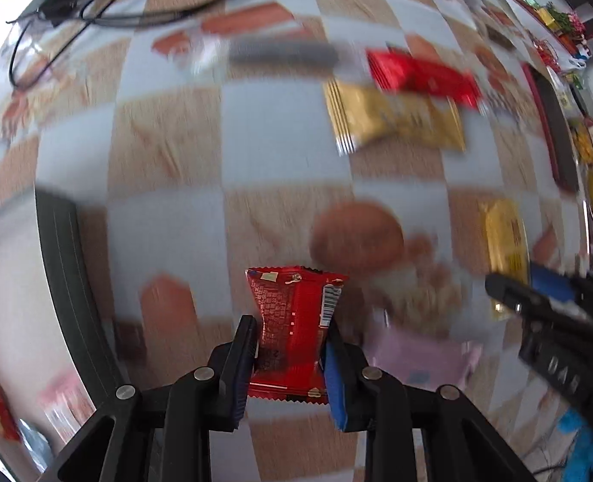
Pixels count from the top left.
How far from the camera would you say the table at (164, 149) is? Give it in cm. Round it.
~11cm

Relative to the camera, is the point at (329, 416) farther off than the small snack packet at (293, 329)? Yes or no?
yes

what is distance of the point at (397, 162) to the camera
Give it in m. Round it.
~0.13m

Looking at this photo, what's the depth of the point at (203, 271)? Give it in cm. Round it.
~12cm

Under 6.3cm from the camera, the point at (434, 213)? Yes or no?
no

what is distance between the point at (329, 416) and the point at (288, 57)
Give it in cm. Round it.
~21cm

